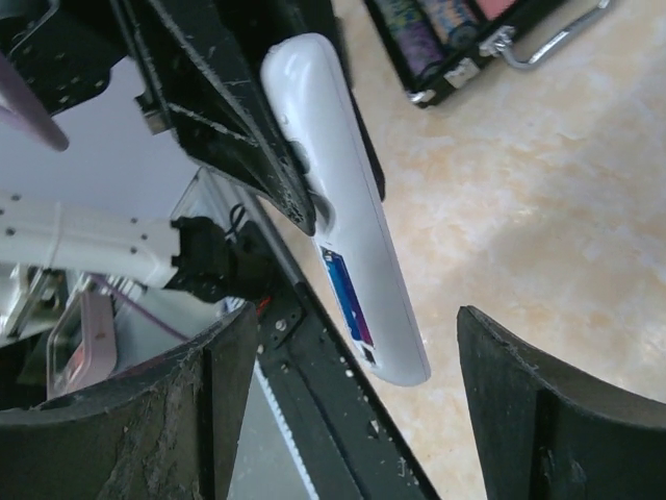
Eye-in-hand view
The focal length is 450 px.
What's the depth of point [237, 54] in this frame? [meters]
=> Approx. 0.150 meters
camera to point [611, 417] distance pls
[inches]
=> Approx. 2.4 inches
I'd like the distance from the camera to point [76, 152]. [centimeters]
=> Approx. 72.1 centimeters
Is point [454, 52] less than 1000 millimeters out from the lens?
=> Yes
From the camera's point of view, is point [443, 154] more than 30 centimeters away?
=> Yes
